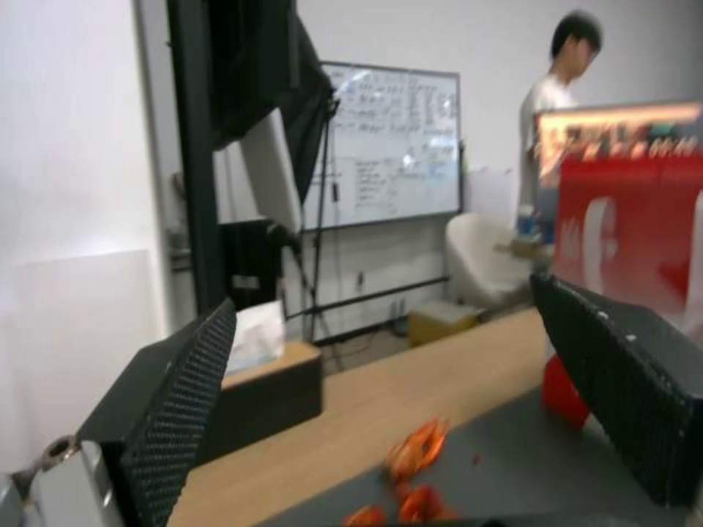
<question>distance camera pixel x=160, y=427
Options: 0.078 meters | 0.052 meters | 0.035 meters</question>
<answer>0.078 meters</answer>
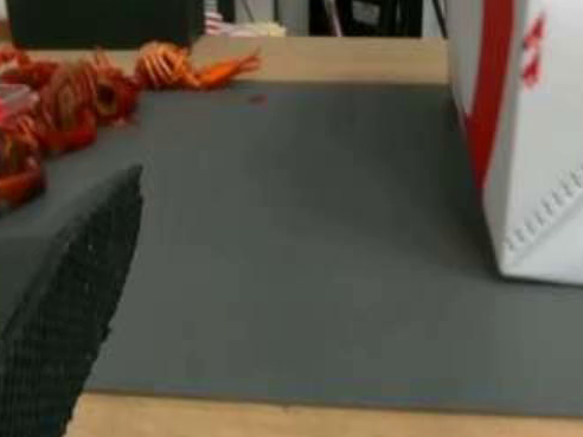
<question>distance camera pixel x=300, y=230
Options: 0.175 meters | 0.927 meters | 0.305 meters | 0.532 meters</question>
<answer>0.305 meters</answer>
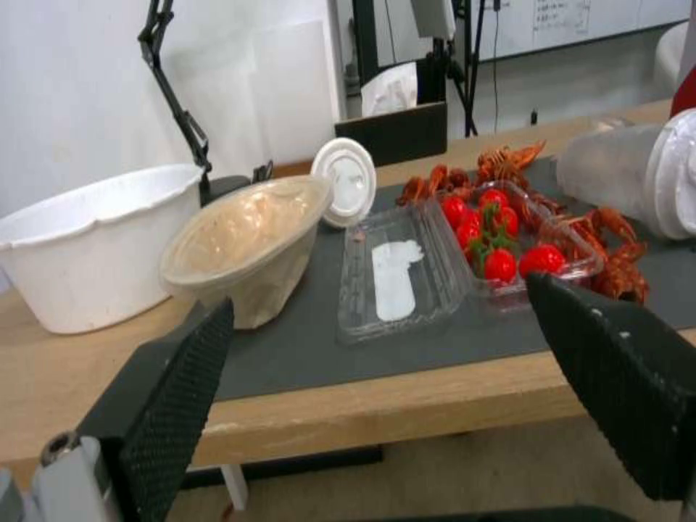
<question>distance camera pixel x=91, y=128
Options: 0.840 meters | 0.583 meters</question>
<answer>0.840 meters</answer>
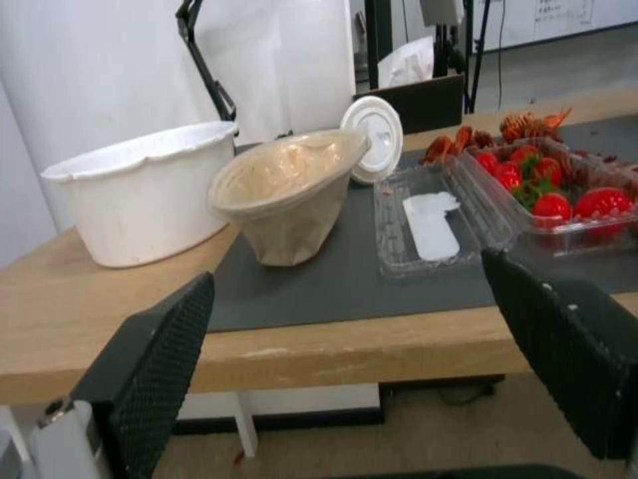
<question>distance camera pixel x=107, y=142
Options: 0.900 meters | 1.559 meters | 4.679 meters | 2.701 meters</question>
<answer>0.900 meters</answer>
